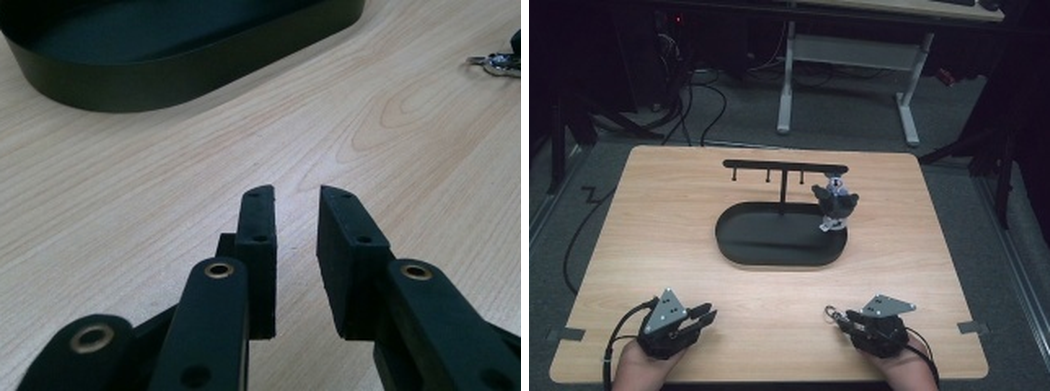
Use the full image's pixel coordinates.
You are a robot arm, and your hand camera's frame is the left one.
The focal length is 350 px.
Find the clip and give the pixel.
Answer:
(497, 64)

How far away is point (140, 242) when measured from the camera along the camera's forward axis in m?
0.152

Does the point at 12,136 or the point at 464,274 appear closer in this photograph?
the point at 464,274

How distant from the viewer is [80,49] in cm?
24.3

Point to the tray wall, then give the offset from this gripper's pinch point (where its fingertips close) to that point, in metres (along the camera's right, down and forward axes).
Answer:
[162, 82], offset (-0.065, -0.071, 0.084)

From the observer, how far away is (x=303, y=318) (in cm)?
13.5

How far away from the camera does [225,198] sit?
0.170 m

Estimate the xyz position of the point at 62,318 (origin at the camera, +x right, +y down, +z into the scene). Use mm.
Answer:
(-73, 46, 130)

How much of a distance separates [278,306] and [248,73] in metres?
0.160

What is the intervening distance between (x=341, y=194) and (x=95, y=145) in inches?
5.68

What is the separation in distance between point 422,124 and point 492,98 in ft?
0.217

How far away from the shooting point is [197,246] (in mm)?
152

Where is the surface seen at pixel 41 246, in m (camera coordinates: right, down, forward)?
(-0.092, 0.022, 0.148)

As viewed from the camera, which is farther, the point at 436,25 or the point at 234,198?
the point at 436,25

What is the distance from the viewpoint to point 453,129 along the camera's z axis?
212 mm

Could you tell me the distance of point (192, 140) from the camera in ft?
0.637

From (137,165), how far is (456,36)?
276 millimetres

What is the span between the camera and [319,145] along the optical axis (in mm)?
197

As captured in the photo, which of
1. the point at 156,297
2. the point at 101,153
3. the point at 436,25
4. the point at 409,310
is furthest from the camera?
the point at 436,25
